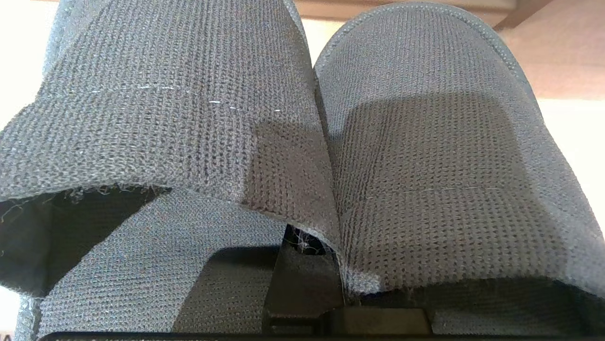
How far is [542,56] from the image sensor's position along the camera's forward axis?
545mm

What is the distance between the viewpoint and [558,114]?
544mm

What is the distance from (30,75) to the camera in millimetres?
568

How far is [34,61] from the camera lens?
56.8 centimetres

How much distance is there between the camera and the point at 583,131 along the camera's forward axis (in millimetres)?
542

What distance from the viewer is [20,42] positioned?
56.8 centimetres

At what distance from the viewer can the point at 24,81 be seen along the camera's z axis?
1.865ft

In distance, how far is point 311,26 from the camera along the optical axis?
1.800 ft

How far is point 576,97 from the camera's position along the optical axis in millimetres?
543
